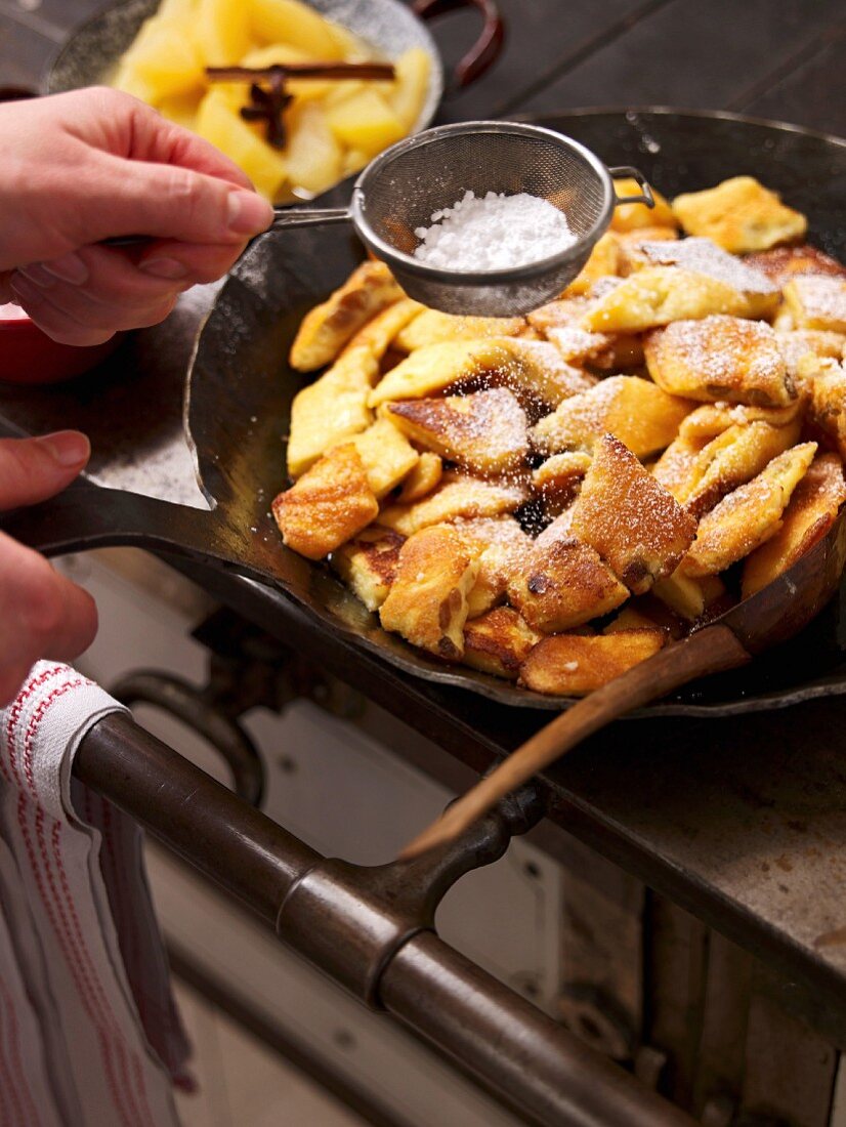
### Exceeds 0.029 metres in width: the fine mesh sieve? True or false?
true

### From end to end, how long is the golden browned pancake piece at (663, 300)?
around 0.056 metres

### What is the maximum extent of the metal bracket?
Around 0.079 metres long.

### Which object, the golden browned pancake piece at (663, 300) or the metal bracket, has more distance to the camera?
The golden browned pancake piece, it's more distant.

